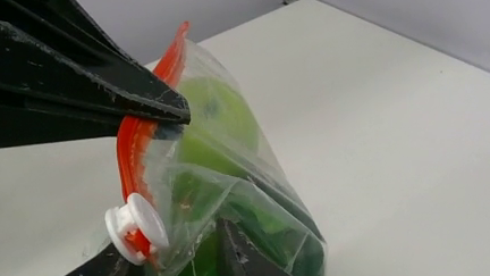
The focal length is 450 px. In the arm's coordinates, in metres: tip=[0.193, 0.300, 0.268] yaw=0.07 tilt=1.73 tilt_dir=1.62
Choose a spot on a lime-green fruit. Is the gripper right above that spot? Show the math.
Lime-green fruit: pixel (221, 134)
Where the gripper would land: below the image
Gap right in the image ≈ 0.017 m
Gap up in the image ≈ 0.052 m
Image right, in the arm's axes = (cos(yaw), sin(yaw)) = (cos(0.07), sin(0.07)) = (0.998, 0.070)
Image up, in the arm's axes = (-sin(yaw), cos(yaw)) = (-0.070, 0.998)
Move = gap right × image right + gap up × image up = 0.017 × (0.998, 0.070) + 0.052 × (-0.070, 0.998) = (0.013, 0.053) m
Target = tip + move = (0.193, 0.300) + (0.013, 0.053) = (0.206, 0.353) m
Length of the move = √(0.013² + 0.053²) = 0.055 m
Lined up (within 0.02 m)? 0.055 ≥ 0.02, so no
